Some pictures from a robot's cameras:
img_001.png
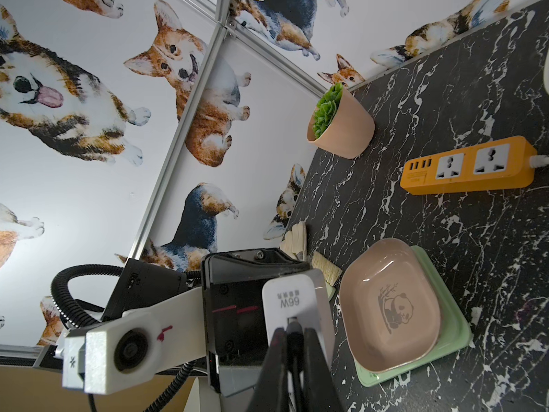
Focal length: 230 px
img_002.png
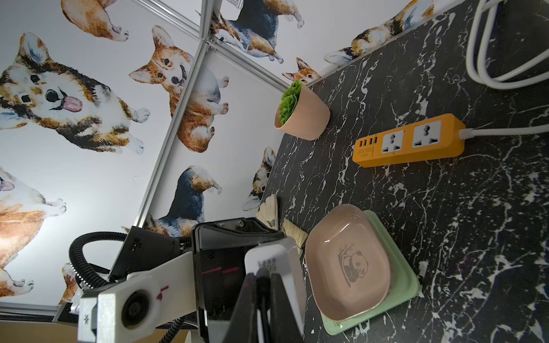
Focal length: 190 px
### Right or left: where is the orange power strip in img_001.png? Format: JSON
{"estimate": "right"}

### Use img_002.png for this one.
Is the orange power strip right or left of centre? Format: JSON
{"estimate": "right"}

